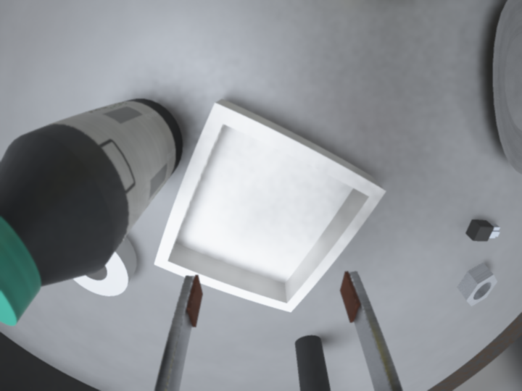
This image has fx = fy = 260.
Q: Is the bottle less than 14 centimetres from the gripper's fingertips? Return a boolean.
A: true
Q: For alignment with the spot at pixel (247, 168), how should the TCP move sideways and vertically in the tool frame, in cm?
A: 1.2 left / 3.5 up
Q: How much further along its pointing direction must the tool tip go to reach the level of the cylinder, in cm?
A: 2.2
Q: Where is the tray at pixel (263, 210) left-right relative to the gripper fingers, and how far, in cm?
A: 0.3 left
